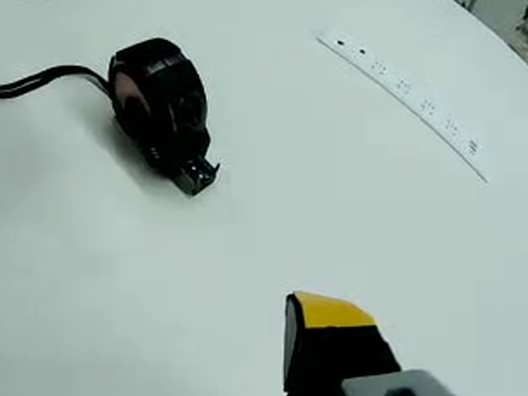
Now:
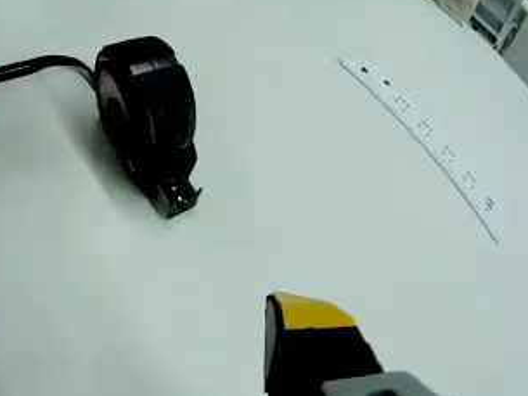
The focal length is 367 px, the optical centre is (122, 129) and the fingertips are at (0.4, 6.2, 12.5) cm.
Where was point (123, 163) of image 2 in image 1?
[146, 152]
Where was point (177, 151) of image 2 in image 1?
[194, 134]
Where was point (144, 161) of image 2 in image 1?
[165, 148]
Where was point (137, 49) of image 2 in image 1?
[149, 50]
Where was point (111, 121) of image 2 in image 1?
[130, 118]
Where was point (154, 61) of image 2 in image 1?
[166, 59]
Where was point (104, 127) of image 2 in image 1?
[121, 124]
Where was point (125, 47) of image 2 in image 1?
[137, 50]
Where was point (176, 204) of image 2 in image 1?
[199, 181]
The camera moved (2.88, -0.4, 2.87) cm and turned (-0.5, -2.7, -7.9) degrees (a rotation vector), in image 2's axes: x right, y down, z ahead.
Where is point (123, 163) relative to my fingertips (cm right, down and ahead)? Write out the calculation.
Match in image 1: (146, 152)
Lens distortion: small
With the camera's turn undone = (146, 152) rotated by (0.5, 2.7, 7.9) degrees = (160, 153)
Disparity in x = 160 - 123 = 37 px
Pixels from centre = 160 - 122 = 38 px
Depth = (focal length × move right - pixels from centre × move ahead) / disparity = (367 × 2.88 - 38 × 2.87) / 37 = (1056.96 - 109.06) / 37 = 947.9 / 37 = 25.6 cm
Right of the camera = (x - centre x) × depth / focal length = (123 - 122) × 25.6 / 367 = 0.1 cm
Down from the camera = (y - centre y) × depth / focal length = (163 - 129) × 25.6 / 367 = 2.4 cm
From the fingertips = (right, down, depth) - fingertips = (0.1, 2.4, 25.6) - (0.4, 6.2, 12.5) = (-0.3, -3.8, 13.1) cm
Between the fingers? no
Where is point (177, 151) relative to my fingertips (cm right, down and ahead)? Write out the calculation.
Match in image 1: (194, 134)
Lens distortion: small
With the camera's turn undone = (194, 134) rotated by (0.5, 2.7, 7.9) degrees = (211, 142)
Disparity in x = 211 - 177 = 34 px
Pixels from centre = 211 - 122 = 89 px
Depth = (focal length × move right - pixels from centre × move ahead) / disparity = (367 × 2.88 - 89 × 2.87) / 34 = (1056.96 - 255.43) / 34 = 801.53 / 34 = 23.6 cm
Right of the camera = (x - centre x) × depth / focal length = (177 - 122) × 23.6 / 367 = 3.5 cm
Down from the camera = (y - centre y) × depth / focal length = (151 - 129) × 23.6 / 367 = 1.4 cm
From the fingertips = (right, down, depth) - fingertips = (3.5, 1.4, 23.6) - (0.4, 6.2, 12.5) = (3.1, -4.8, 11.1) cm
Between the fingers? no
